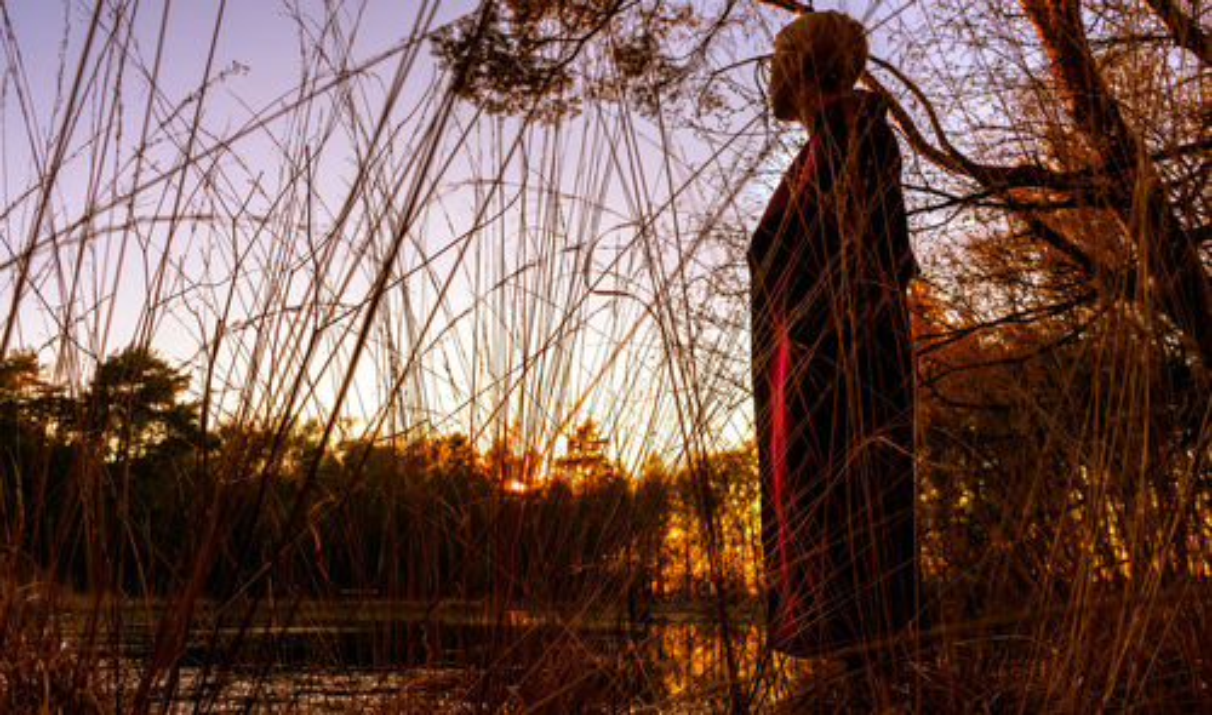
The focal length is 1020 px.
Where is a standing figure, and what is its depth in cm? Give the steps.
Location: (832, 357)
Endpoints: (827, 13), (837, 648)
Apparent size = sqrt((837 - 827)^2 + (648 - 13)^2) = 635 px
Physical size: about 156.0 cm
Distance from the camera = focal length * physical size / apparent size = 1020 * 156.0 / 635 = 250.6 cm
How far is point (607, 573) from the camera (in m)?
2.362
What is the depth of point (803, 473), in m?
2.690
